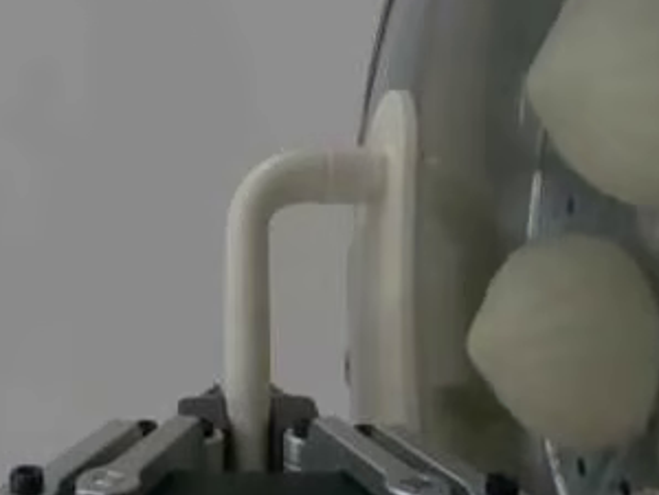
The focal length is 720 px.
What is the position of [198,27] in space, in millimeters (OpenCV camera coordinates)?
(-104, -173, 556)

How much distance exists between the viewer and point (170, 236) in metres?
0.522

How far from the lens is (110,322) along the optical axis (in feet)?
1.649

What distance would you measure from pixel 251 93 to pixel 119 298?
7.31 inches

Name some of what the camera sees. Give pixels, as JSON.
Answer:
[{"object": "glass lid", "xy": [433, 260]}]

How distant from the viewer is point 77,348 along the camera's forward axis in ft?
1.625

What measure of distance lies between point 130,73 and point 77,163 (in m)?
0.082

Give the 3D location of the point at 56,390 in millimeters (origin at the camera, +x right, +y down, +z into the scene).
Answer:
(-193, 101, 487)

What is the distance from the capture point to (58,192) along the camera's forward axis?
1.685 feet

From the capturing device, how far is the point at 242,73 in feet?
1.821

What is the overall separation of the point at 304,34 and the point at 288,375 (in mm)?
264

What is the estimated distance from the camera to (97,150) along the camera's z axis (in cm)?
52.4

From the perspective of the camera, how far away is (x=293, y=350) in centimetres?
53.3

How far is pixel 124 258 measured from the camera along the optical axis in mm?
513
